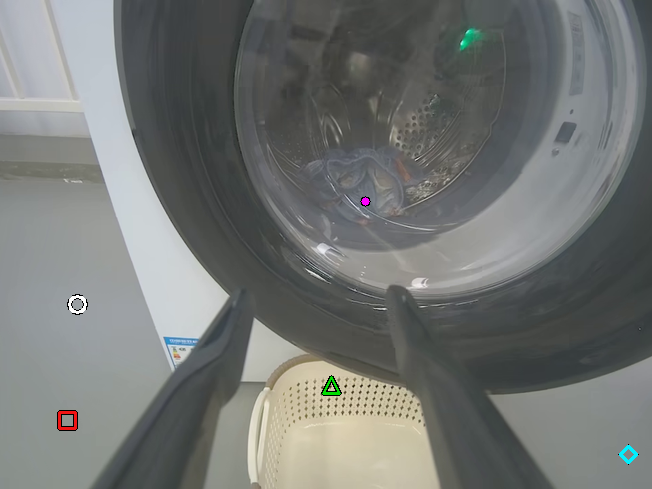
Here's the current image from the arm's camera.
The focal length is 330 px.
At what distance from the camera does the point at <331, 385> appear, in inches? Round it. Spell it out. Twenty inches
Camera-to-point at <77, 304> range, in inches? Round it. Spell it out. Twenty-eight inches
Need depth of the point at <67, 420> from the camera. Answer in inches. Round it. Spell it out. Twenty inches
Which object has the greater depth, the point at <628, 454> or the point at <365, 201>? The point at <628, 454>
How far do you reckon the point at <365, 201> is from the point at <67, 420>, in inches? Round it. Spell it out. Twenty-three inches
